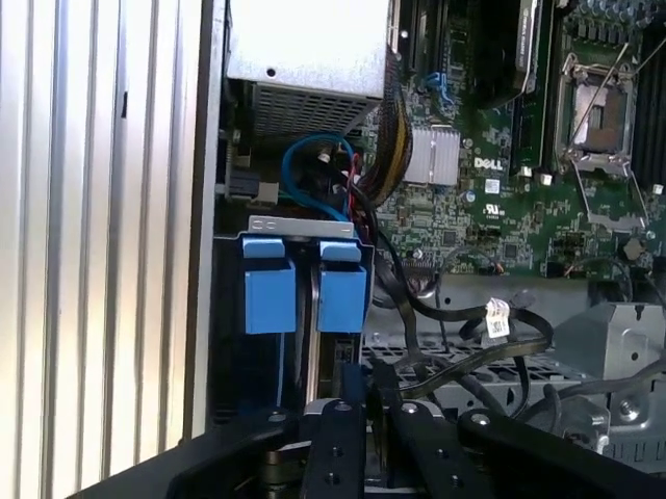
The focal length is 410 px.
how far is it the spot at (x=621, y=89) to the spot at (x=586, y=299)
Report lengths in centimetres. 18.9
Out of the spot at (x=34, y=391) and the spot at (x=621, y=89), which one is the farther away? spot at (x=621, y=89)
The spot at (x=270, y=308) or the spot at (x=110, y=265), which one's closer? spot at (x=270, y=308)
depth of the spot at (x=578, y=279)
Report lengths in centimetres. 35.9
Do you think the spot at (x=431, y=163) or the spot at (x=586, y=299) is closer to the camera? spot at (x=431, y=163)
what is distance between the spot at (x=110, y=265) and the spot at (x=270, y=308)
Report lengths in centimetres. 19.0
